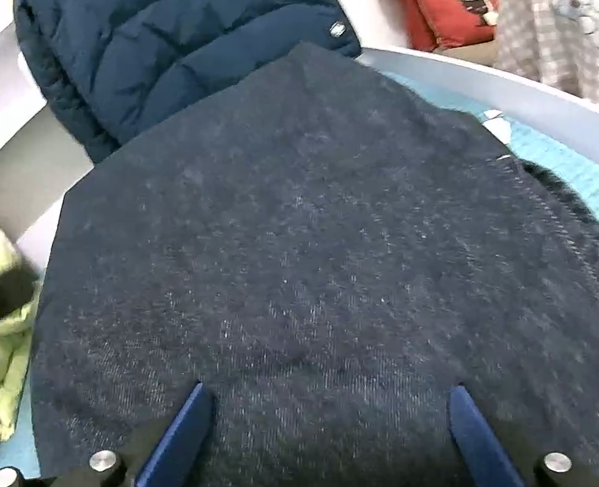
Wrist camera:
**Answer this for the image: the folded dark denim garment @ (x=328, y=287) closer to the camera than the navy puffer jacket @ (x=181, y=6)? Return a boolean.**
True

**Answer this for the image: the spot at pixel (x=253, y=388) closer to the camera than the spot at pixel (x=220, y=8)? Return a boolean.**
True

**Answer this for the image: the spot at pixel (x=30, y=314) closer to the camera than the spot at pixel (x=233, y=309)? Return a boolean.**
False

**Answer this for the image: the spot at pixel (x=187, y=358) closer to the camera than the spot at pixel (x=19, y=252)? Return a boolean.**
True

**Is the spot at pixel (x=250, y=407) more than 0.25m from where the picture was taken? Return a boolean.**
False

